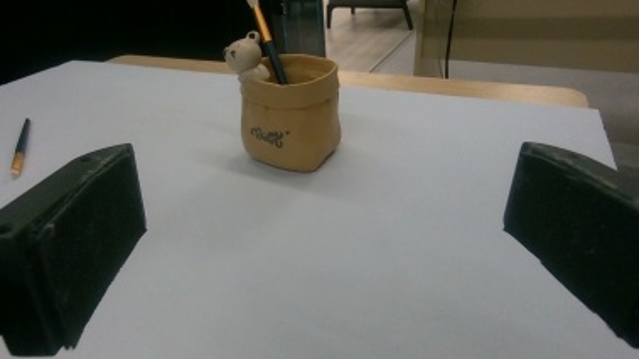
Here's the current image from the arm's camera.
Judging by eye, the tan pouch-shaped holder is 27 cm from the camera.
Side to side, the width of the tan pouch-shaped holder is about 8 cm.
